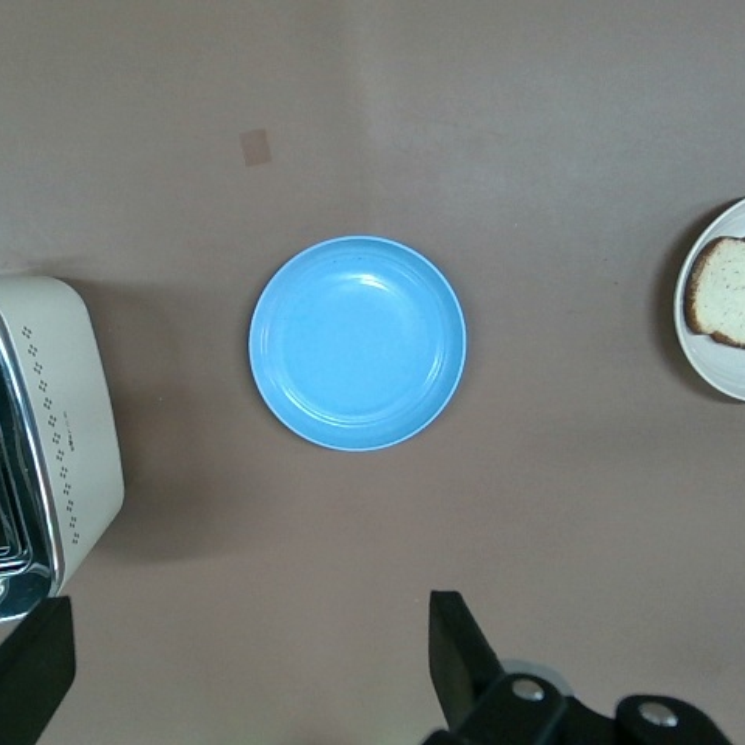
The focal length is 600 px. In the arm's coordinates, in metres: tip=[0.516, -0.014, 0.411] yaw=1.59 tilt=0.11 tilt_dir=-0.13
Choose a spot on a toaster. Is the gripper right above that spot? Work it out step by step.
Toaster: at (58, 419)
Going straight down, the gripper lands at: (289, 361)
Offset right in the picture ≈ -0.169 m
Offset up in the picture ≈ -0.021 m
Picture right, in the arm's axes = (cos(yaw), sin(yaw)) = (cos(1.59), sin(1.59)) = (-0.019, 1.000)
Picture up, in the arm's axes = (-sin(yaw), cos(yaw)) = (-1.000, -0.019)
Move = offset right · picture right + offset up · picture up = -0.169 · (-0.019, 1.000) + (-0.021) · (-1.000, -0.019) = (0.024, -0.169) m
Goal = tip + move = (0.516, -0.014) + (0.024, -0.169) = (0.540, -0.183) m
Distance to move = √(0.024² + (-0.169)²) = 0.171 m
Lined up (within 0.02 m)? 0.171 ≥ 0.02, so no
